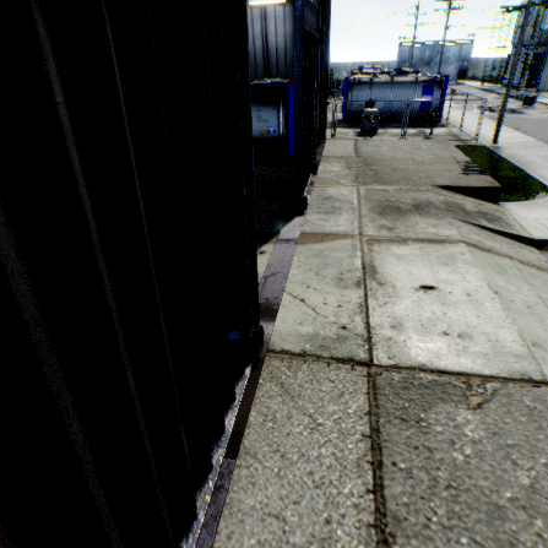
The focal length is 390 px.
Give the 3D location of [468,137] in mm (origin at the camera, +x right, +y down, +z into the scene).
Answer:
(11106, -7746, 22690)

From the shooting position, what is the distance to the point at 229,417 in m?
4.58

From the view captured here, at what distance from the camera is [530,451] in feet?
14.1

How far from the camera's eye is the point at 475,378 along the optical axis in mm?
5258

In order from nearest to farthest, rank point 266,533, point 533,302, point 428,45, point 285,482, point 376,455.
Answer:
point 266,533 < point 285,482 < point 376,455 < point 533,302 < point 428,45

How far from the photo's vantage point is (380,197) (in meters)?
11.9

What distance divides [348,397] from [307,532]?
1732 millimetres

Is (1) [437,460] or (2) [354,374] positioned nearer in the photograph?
(1) [437,460]

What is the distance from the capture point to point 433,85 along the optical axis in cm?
2705

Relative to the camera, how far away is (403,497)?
3.85 meters

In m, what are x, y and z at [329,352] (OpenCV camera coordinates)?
(0.80, 1.15, 5.74)

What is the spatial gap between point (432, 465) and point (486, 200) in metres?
11.0

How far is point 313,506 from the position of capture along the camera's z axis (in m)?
3.77

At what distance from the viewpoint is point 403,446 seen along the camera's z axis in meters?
4.35

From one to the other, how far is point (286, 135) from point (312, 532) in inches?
596

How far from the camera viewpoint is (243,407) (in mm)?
4782

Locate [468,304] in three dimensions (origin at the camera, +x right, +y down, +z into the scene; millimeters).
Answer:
(3324, 526, 6793)

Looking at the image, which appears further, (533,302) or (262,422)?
(533,302)

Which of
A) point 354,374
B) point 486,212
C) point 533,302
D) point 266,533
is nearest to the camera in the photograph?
point 266,533

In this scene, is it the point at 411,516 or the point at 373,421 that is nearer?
the point at 411,516

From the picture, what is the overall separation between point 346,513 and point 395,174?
12557 millimetres

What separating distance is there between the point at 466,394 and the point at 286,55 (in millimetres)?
17382

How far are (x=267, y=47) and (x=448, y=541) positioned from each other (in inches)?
755
